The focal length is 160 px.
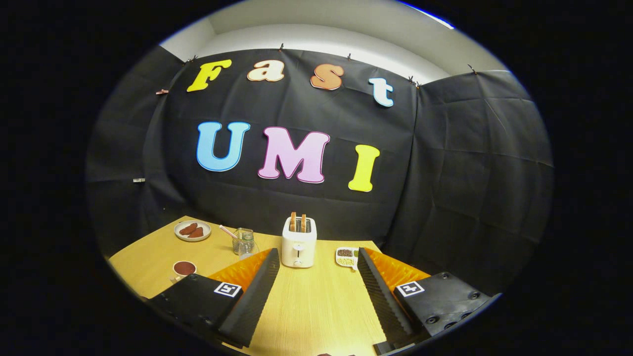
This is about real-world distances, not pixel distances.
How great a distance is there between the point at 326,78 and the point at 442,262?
1386mm

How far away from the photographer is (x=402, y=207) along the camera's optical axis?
933 millimetres

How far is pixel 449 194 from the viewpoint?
0.660 metres

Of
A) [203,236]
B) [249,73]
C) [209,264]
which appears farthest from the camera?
[249,73]

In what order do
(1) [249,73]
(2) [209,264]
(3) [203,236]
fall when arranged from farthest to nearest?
(1) [249,73]
(3) [203,236]
(2) [209,264]

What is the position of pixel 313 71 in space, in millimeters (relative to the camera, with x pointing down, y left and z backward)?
(-774, 41, -745)

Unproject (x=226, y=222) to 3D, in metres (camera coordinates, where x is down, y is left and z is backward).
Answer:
(0.256, 0.549, -0.811)

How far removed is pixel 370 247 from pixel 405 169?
58.1cm

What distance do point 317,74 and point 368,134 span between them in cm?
51.9

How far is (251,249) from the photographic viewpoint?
1.884ft

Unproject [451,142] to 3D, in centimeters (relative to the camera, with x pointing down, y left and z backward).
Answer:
(-27.1, -72.7, -65.5)

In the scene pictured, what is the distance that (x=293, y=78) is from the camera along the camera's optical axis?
0.735 meters

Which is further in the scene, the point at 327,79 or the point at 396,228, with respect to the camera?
the point at 396,228

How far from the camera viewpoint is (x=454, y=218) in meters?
0.610

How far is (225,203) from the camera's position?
789mm

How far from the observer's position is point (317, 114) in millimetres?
795

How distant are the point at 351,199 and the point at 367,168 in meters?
0.218

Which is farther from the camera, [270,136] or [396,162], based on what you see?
[396,162]

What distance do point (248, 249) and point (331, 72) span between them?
3.793ft

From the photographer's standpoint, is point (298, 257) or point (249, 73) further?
point (249, 73)

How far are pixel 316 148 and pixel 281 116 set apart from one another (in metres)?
0.275

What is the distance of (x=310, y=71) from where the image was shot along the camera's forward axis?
0.743 metres

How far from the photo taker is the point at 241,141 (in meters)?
0.755
